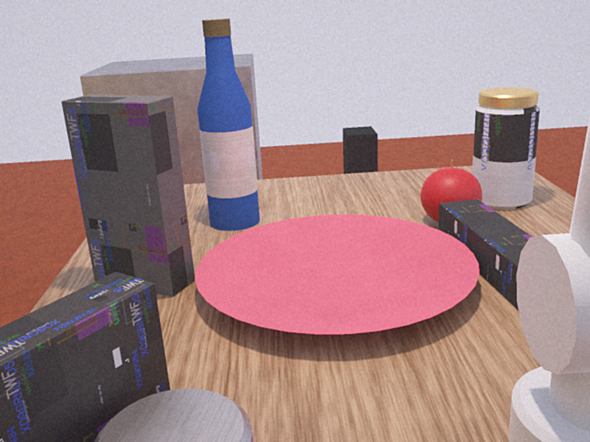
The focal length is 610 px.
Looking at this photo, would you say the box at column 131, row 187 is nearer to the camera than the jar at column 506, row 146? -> Yes
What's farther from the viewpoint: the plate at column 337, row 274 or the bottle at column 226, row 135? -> The bottle
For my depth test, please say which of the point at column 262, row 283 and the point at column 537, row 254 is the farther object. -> The point at column 262, row 283
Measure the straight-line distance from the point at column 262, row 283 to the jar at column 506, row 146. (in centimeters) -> 32.9 centimetres
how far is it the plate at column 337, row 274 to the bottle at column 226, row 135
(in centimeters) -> 20.5 centimetres
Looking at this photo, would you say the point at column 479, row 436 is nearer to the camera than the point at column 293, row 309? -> Yes
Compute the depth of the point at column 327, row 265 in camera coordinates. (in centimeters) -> 58.7 centimetres
